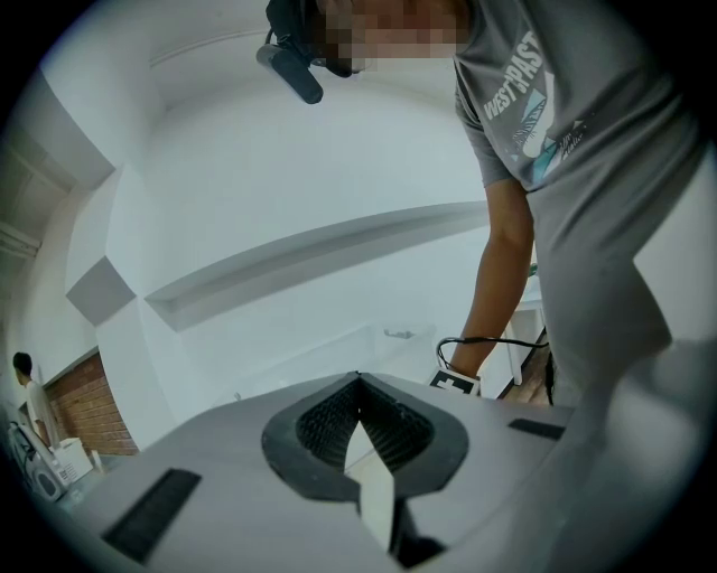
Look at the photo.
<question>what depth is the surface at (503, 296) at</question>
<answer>Seen from the camera, the surface at (503, 296) lies at a depth of 235 millimetres.</answer>
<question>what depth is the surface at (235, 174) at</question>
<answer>Seen from the camera, the surface at (235, 174) lies at a depth of 539 millimetres.</answer>
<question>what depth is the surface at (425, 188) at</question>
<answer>Seen from the camera, the surface at (425, 188) lies at a depth of 783 millimetres.</answer>
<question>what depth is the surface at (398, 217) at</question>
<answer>Seen from the camera, the surface at (398, 217) lies at a depth of 808 millimetres.</answer>
